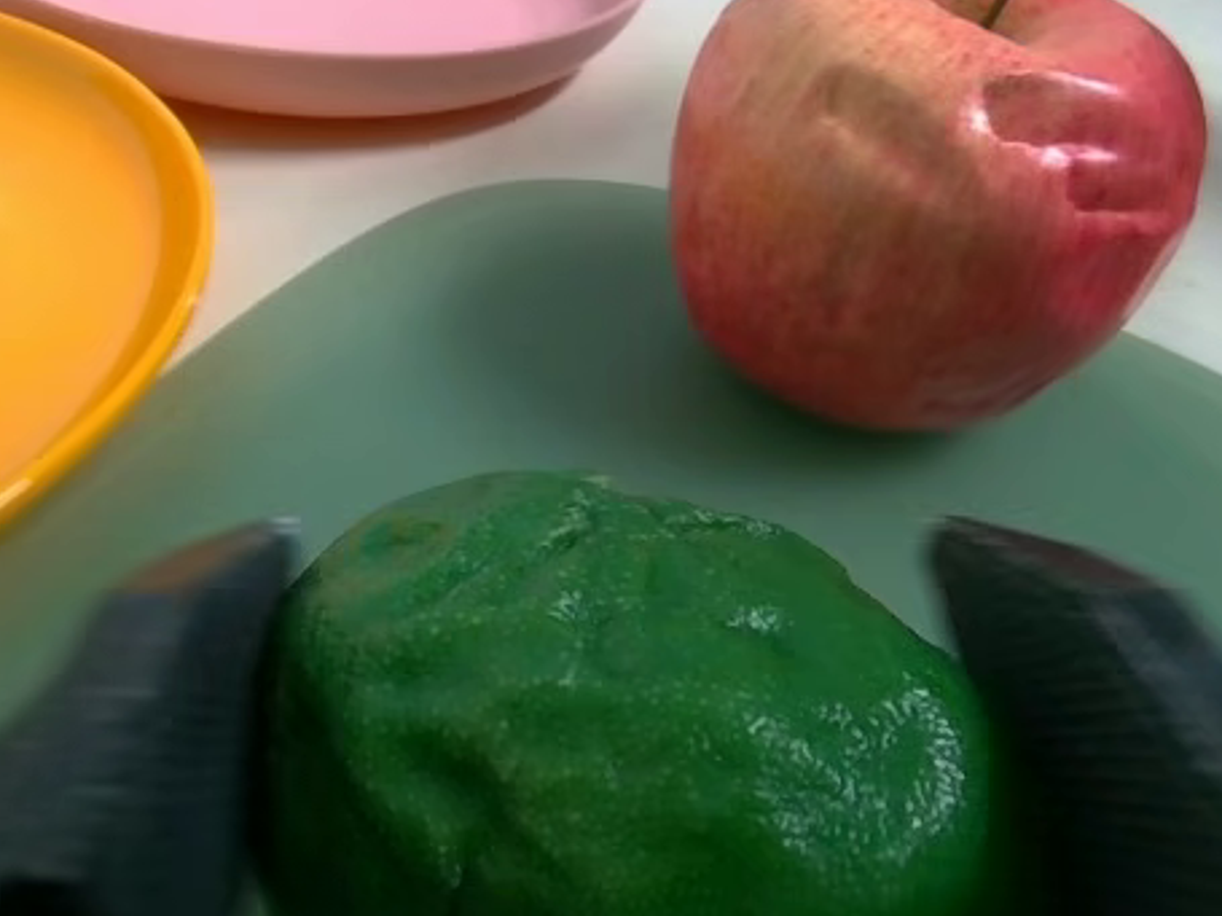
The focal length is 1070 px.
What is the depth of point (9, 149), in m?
0.204
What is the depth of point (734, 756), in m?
0.069
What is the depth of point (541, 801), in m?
0.069
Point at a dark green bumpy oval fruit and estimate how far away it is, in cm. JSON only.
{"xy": [637, 820], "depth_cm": 6.7}
